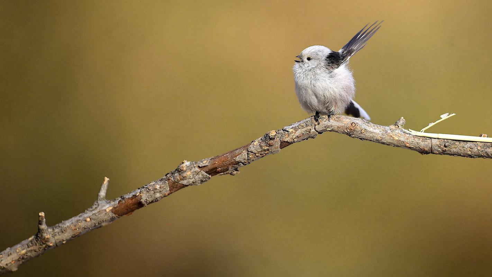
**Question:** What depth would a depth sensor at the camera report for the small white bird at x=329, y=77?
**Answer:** Somewhere near 36.8 cm.

